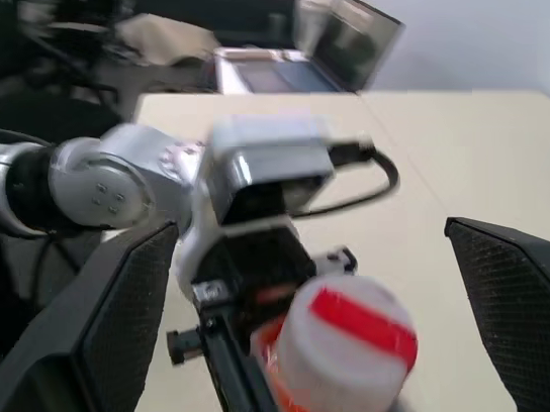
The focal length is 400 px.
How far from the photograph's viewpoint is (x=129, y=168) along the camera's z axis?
0.243 m

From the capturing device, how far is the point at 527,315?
74mm

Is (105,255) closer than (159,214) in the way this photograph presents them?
Yes

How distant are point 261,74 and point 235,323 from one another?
0.979 meters

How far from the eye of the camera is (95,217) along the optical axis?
0.864 ft

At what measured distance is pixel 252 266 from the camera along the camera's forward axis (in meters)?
0.168

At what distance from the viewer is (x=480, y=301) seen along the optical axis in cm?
9.0

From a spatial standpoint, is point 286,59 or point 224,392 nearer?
point 224,392

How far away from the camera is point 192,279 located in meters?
0.189

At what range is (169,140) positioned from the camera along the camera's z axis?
0.878 feet

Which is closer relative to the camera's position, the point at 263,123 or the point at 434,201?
the point at 263,123

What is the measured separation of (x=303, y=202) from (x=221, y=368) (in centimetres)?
7.9

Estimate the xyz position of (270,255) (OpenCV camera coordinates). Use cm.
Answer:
(-0.2, 2.2, 17.4)

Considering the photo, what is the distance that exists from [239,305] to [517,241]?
0.107m

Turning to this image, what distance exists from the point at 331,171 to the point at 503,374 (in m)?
0.096

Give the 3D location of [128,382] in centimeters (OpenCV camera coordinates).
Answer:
(-2.6, 3.2, 7.1)

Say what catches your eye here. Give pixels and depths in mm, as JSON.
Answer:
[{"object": "cap", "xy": [351, 340], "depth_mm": 113}]

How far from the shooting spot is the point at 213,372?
146 millimetres
